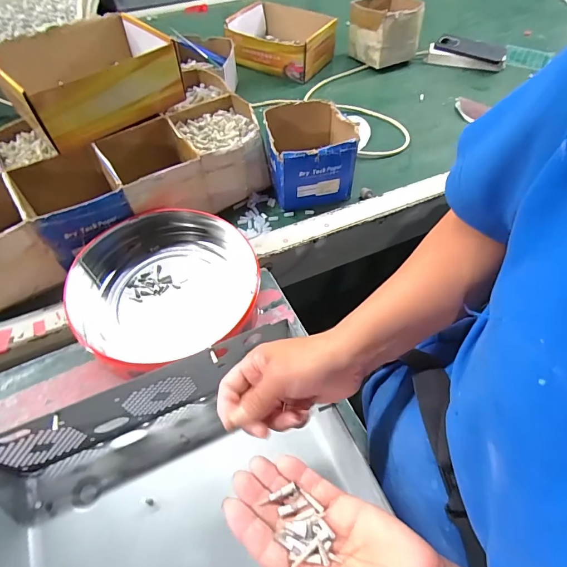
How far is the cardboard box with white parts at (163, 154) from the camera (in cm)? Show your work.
Endpoints: (106, 177), (258, 126)
True span ≈ 27.1 cm
Span in the image = sqrt((258 - 106)^2 + (177 - 126)^2) = 160 px
Focal length ≈ 380 px
Distance = focal length * true span / span in the image = 380 * 27.1 / 160 = 64.4 cm
